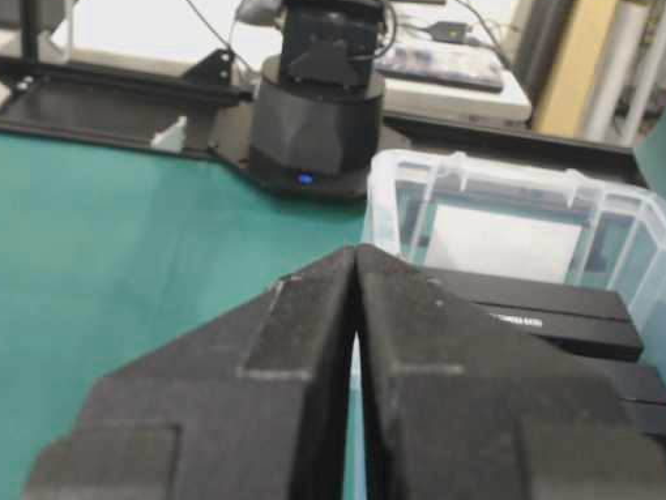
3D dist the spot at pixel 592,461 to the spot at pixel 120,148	74.0 cm
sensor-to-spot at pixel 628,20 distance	237.7 cm
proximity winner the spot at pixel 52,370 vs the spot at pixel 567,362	The spot at pixel 567,362
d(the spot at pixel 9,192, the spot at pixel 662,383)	51.3 cm
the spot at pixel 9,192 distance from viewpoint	69.1 cm
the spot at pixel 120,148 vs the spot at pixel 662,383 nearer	The spot at pixel 662,383
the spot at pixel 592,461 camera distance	7.7 cm
